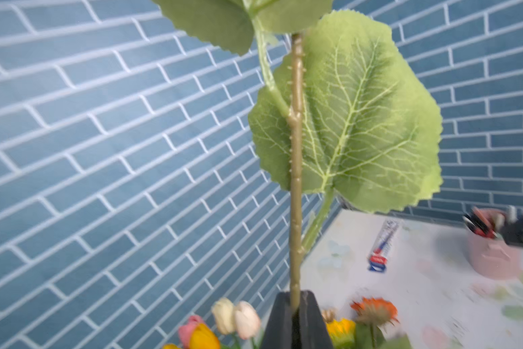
[request] Cropping slivers off the image's upper edge, which object is lost sooner, the orange sunflower or the broad serrated leaf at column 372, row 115? Answer in JSON.
[reply] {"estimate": "the broad serrated leaf"}
[request] Towing the orange sunflower and the broad serrated leaf away from the lens together, is the orange sunflower the trailing one? Answer in JSON.
[reply] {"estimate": "no"}
[request] Would it be wrong to say the broad serrated leaf is in the right half of the picture? Answer in JSON.
[reply] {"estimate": "no"}
[request] Would lifting the orange sunflower straight up in the picture leave it on the right side of the image? Answer in JSON.
[reply] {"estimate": "yes"}
